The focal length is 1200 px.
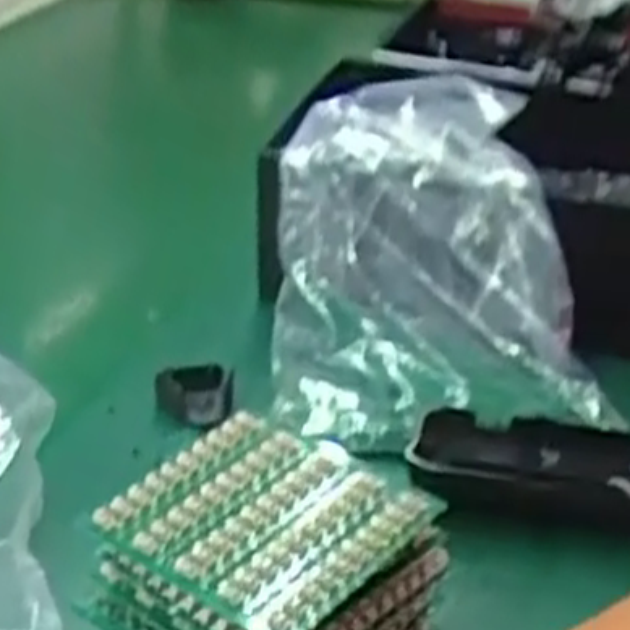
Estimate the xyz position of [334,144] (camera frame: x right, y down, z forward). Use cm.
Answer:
(1.1, -8.8, 64.3)

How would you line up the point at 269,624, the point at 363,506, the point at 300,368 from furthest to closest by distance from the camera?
the point at 300,368 > the point at 363,506 > the point at 269,624

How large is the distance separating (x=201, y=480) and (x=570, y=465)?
0.631ft

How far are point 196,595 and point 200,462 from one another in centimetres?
6.3

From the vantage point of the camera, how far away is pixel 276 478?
1.334 ft

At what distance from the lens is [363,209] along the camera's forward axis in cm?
62.2

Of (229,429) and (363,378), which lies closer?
(229,429)

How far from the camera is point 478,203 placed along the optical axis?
0.606 meters

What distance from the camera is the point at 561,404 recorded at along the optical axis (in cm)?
56.8

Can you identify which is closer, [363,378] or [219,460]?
[219,460]

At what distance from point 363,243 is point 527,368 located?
0.342 ft

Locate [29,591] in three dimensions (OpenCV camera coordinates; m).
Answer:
(-0.107, 0.104, 0.455)

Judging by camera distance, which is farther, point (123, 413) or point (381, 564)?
point (123, 413)

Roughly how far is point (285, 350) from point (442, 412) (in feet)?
0.302

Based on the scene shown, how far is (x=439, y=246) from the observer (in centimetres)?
60.3

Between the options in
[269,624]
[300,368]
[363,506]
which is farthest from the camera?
[300,368]

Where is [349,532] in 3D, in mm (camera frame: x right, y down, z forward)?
(11, 70, 383)

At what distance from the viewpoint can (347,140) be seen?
2.110 feet

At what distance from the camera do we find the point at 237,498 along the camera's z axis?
1.311 feet

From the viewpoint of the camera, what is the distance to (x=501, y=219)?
23.58 inches

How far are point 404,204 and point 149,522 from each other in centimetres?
28.1

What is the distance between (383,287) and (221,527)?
0.766 feet

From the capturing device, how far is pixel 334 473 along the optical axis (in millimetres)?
408
